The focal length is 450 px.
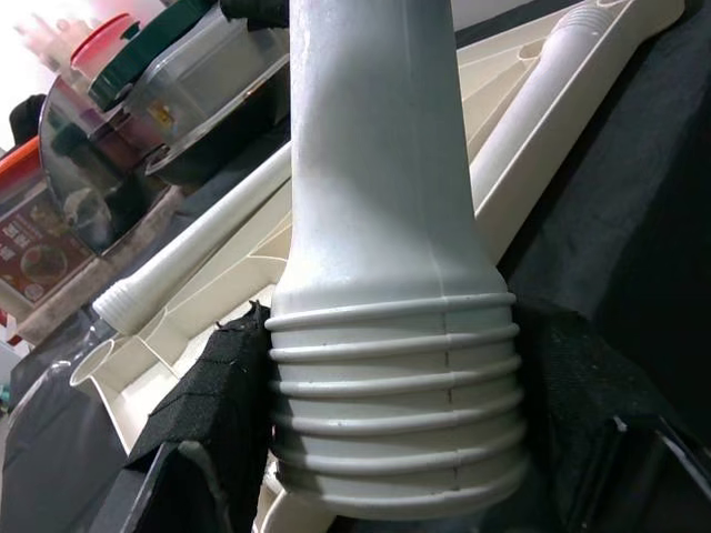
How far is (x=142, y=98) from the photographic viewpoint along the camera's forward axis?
34.22 inches

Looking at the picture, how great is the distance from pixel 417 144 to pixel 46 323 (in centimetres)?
112.9

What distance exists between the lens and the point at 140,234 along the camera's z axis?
3.489 ft

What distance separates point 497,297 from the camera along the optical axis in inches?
3.03

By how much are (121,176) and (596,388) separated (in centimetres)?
121.6

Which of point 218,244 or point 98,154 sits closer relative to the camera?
point 218,244

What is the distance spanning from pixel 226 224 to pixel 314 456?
405mm

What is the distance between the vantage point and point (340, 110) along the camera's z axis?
84mm

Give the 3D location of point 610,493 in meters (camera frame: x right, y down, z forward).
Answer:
(0.035, 0.031, 0.063)

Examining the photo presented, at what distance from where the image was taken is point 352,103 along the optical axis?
0.08 meters

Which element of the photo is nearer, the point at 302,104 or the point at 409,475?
the point at 409,475

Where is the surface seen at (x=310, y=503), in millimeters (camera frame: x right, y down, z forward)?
(-9, 39, 76)

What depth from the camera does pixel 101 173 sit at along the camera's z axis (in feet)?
3.45

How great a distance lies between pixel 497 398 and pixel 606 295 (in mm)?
144

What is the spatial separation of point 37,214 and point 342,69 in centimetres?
112.3

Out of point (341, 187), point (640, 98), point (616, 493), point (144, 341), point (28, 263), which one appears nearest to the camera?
point (616, 493)

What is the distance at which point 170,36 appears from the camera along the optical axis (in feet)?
2.66

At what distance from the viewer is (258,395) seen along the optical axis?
0.08m

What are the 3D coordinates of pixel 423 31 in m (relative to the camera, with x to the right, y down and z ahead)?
(0.012, -0.045, 0.086)

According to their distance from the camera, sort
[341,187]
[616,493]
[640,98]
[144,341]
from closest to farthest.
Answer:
[616,493] → [341,187] → [640,98] → [144,341]

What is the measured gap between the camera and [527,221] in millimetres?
249

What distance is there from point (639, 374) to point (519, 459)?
0.078ft
